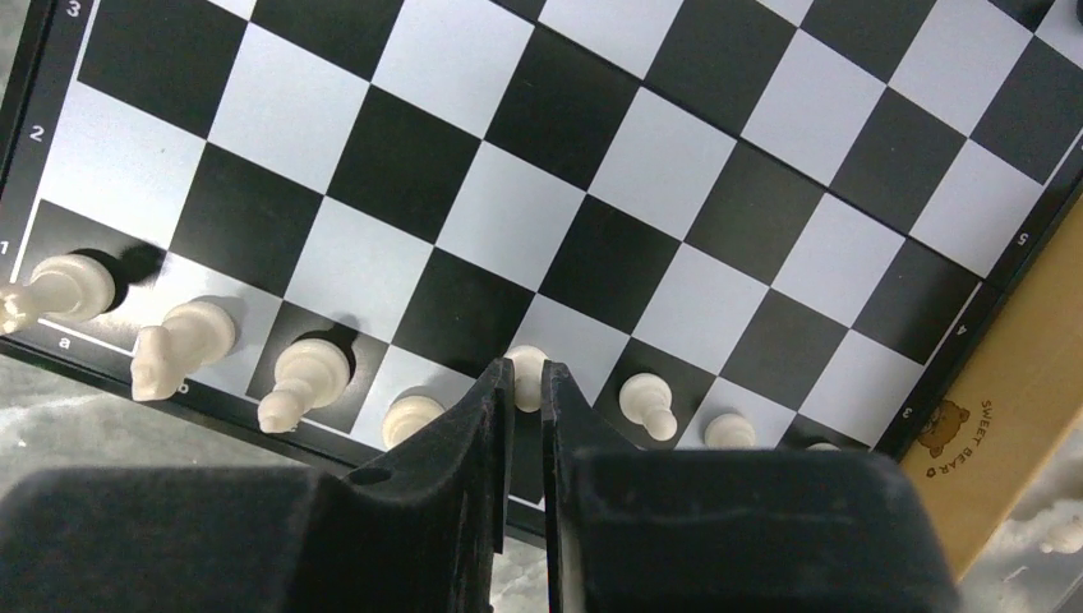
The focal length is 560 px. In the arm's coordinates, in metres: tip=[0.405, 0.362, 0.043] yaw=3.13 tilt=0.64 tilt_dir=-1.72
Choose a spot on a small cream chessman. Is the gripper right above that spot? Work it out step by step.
Small cream chessman: pixel (69, 293)
Spot straight below the gripper: (527, 355)
Gap right in the picture ≈ -0.116 m
Gap up in the picture ≈ 0.024 m
Picture right, in the arm's axes = (cos(yaw), sin(yaw)) = (cos(3.13), sin(3.13)) = (-1.000, 0.012)
Picture up, in the arm's axes = (-sin(yaw), cos(yaw)) = (-0.012, -1.000)
Move = gap right × picture right + gap up × picture up = -0.116 × (-1.000, 0.012) + 0.024 × (-0.012, -1.000) = (0.116, -0.025) m
Goal = tip + move = (0.405, 0.362) + (0.116, -0.025) = (0.521, 0.337) m
Length of the move = √(0.116² + (-0.025)²) = 0.119 m
Lined up (within 0.02 m)? 0.119 ≥ 0.02, so no
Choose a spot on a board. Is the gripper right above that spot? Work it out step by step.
Board: pixel (715, 194)
Spot straight below the gripper: (527, 355)
Gap right in the picture ≈ 0.054 m
Gap up in the picture ≈ 0.046 m
Picture right, in the arm's axes = (cos(yaw), sin(yaw)) = (cos(3.13), sin(3.13)) = (-1.000, 0.012)
Picture up, in the arm's axes = (-sin(yaw), cos(yaw)) = (-0.012, -1.000)
Move = gap right × picture right + gap up × picture up = 0.054 × (-1.000, 0.012) + 0.046 × (-0.012, -1.000) = (-0.055, -0.045) m
Goal = tip + move = (0.405, 0.362) + (-0.055, -0.045) = (0.350, 0.317) m
Length of the move = √((-0.055)² + (-0.045)²) = 0.071 m
Lined up (within 0.02 m)? 0.071 ≥ 0.02, so no
